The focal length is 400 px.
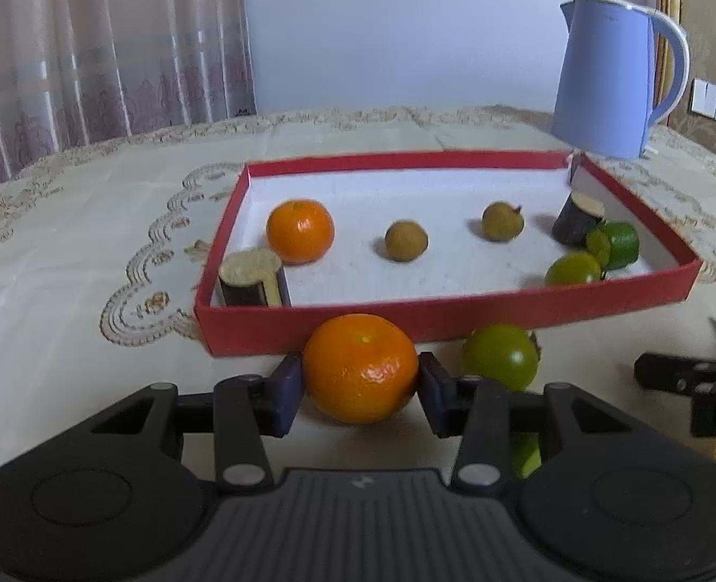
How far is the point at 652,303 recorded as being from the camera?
8.18 inches

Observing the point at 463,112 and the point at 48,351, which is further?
the point at 463,112

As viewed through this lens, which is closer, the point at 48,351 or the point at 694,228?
the point at 48,351

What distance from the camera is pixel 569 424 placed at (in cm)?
7.4

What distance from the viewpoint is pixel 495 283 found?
23.8 centimetres

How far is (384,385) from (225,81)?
1301 millimetres

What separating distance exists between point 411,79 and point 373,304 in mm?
1075

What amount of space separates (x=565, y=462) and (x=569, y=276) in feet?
0.543

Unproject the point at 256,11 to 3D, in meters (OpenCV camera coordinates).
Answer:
(-0.328, -0.876, 1.015)

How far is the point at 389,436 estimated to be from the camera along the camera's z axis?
6.25 inches

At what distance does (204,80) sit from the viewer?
3.388ft

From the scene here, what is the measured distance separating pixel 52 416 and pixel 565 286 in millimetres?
270

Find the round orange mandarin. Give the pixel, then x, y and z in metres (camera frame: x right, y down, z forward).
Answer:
(361,375), at (0.001, 0.028, 0.132)

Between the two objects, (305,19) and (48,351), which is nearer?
(48,351)

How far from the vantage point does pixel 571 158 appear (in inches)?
13.23

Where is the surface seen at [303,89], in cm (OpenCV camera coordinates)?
(-17.6, -63.2, 114.5)

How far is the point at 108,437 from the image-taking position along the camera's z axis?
65mm

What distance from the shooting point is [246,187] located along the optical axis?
0.998ft
